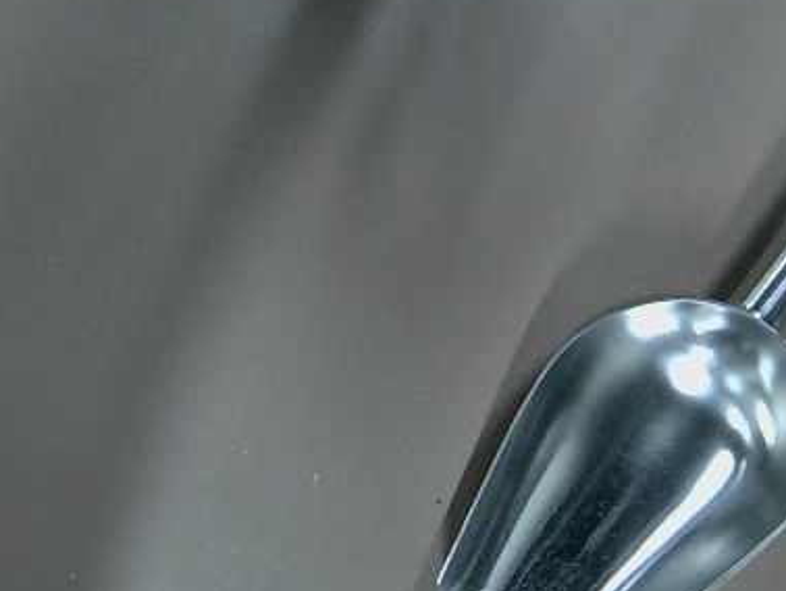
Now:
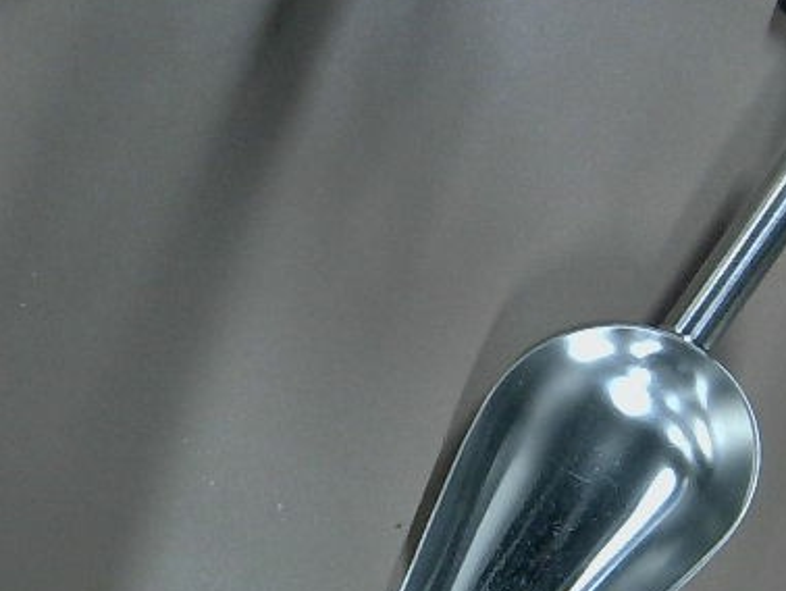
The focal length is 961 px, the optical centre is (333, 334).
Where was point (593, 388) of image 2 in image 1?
[651, 365]
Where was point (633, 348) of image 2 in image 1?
[696, 324]
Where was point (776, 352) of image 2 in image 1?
out of view
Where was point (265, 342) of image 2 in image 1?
[305, 305]
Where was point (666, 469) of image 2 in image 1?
[723, 451]
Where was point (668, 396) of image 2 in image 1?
[728, 375]
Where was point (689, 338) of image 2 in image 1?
[759, 314]
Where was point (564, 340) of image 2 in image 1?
[625, 314]
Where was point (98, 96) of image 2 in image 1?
[137, 37]
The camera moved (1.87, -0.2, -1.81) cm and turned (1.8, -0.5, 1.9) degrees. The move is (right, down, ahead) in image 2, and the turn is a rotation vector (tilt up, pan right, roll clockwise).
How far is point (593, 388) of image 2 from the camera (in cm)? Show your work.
Same point in image 1: (651, 365)
Lens distortion: small
Corrected for the turn = (651, 365) rotated by (-1.8, 0.5, -1.9) degrees = (662, 385)
Shift in x = 662 - 593 = 69 px
Pixels from centre = 662 - 333 = 329 px
Depth = (focal length · move right - pixels from centre · move ahead) / shift = (961 · 1.87 - 329 · (-1.81)) / 69 = (1797.07 - (-595.49)) / 69 = 2392.56 / 69 = 34.7 cm
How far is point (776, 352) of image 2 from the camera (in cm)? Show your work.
Same point in image 1: out of view, so can't triangulate
Estimated depth ≈ 37.1 cm
